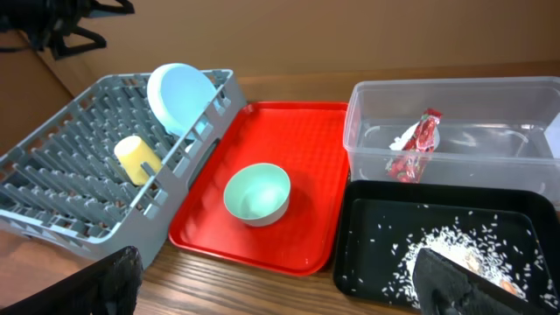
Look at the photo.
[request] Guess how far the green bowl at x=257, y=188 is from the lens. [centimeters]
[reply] Looks like 53.8 centimeters.
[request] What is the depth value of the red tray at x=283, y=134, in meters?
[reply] 0.643 meters from the camera.
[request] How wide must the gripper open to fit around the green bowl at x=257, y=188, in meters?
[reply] Close to 0.114 meters.
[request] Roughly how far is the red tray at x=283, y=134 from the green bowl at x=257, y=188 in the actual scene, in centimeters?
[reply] My estimate is 16.0 centimeters.
